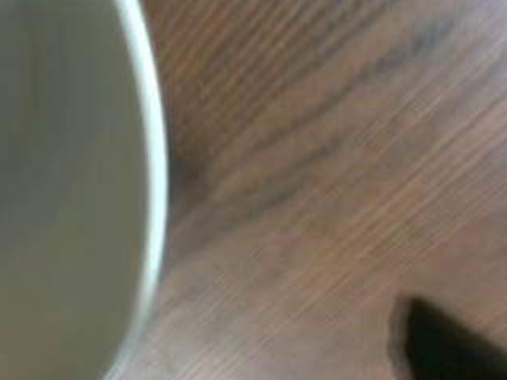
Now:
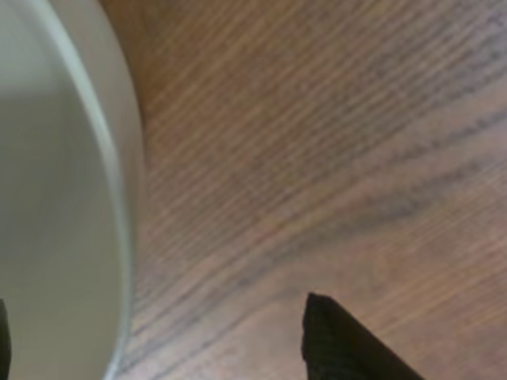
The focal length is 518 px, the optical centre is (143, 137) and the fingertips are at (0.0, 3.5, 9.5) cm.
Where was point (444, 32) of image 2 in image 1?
[277, 9]
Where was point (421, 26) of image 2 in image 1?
[254, 6]
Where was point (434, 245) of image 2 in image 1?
[318, 224]
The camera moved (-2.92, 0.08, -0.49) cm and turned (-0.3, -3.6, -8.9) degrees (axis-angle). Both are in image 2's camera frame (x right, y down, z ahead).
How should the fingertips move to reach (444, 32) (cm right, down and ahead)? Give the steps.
Match in image 1: (277, 9)
Lens distortion: small
Corrected for the turn = (277, 9) rotated by (0.3, 3.6, 8.9) degrees = (331, 29)
Disparity in x = 331 − 444 = -113 px
Pixels from centre = 331 − 143 = 188 px
Depth = (focal length × move right − pixels from centre × move ahead) / disparity = (518 × (-2.92) − 188 × (-0.49)) / (-113) = (-1512.56 − (-92.12)) / (-113) = -1420.44 / (-113) = 12.6 cm
Right of the camera = (x − centre x) × depth / focal length = (444 − 143) × 12.6 / 518 = 7.3 cm
Down from the camera = (y − centre y) × depth / focal length = (32 − 137) × 12.6 / 518 = -2.6 cm
From the fingertips = (right, down, depth) − fingertips = (7.3, -2.6, 12.6) − (0.0, 3.5, 9.5) = (7.3, -6.1, 3.1) cm
Between the fingers? no
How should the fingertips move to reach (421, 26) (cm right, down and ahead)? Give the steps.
Match in image 1: (254, 6)
Lens distortion: small
Corrected for the turn = (254, 6) rotated by (0.3, 3.6, 8.9) degrees = (308, 23)
Disparity in x = 308 − 421 = -113 px
Pixels from centre = 308 − 143 = 165 px
Depth = (focal length × move right − pixels from centre × move ahead) / disparity = (518 × (-2.92) − 165 × (-0.49)) / (-113) = (-1512.56 − (-80.85)) / (-113) = -1431.71 / (-113) = 12.7 cm
Right of the camera = (x − centre x) × depth / focal length = (421 − 143) × 12.7 / 518 = 6.8 cm
Down from the camera = (y − centre y) × depth / focal length = (26 − 137) × 12.7 / 518 = -2.7 cm
From the fingertips = (right, down, depth) − fingertips = (6.8, -2.7, 12.7) − (0.0, 3.5, 9.5) = (6.8, -6.2, 3.2) cm
Between the fingers? no
